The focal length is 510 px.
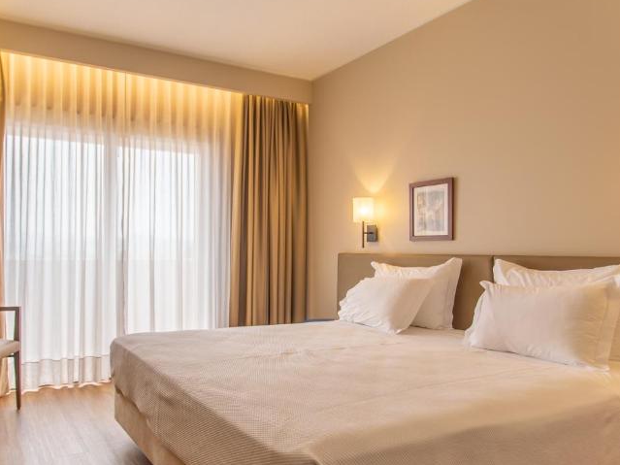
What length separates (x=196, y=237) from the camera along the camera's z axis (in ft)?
15.8

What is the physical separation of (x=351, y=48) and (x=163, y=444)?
3603mm

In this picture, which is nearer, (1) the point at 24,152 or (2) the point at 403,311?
(2) the point at 403,311

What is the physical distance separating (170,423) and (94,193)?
9.38ft

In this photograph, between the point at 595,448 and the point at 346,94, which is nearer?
the point at 595,448

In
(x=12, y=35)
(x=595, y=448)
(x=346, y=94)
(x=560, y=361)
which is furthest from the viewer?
(x=346, y=94)

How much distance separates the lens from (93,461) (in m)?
2.64

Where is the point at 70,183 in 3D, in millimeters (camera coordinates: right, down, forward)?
(-2008, -402, 4204)

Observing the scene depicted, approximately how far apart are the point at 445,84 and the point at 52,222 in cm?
325

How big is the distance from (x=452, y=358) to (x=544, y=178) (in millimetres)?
1376

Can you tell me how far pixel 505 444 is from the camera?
5.54 ft

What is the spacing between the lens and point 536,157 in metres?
3.27

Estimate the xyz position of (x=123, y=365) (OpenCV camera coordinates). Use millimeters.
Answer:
(-1017, 726, 2687)

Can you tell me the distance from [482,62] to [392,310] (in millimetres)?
1772

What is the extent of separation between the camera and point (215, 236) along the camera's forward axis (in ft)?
16.1

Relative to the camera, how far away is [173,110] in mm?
4763

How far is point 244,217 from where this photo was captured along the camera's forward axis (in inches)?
198

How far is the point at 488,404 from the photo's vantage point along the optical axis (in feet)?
5.89

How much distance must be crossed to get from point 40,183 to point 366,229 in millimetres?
2739

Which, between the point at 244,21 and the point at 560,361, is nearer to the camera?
the point at 560,361

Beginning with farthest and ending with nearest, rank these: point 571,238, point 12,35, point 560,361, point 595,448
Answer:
point 12,35
point 571,238
point 560,361
point 595,448

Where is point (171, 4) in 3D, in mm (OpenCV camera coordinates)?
(-983, -1594, 3676)

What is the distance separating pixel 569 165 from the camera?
10.2 feet
